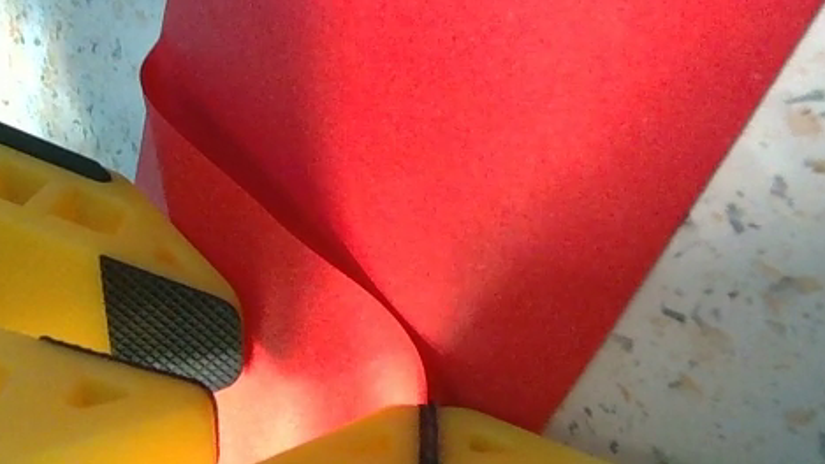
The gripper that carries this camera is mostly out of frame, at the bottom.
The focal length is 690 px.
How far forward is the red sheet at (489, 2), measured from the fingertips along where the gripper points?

Approx. 1.0cm.

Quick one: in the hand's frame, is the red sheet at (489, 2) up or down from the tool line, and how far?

Up: 5.7cm.

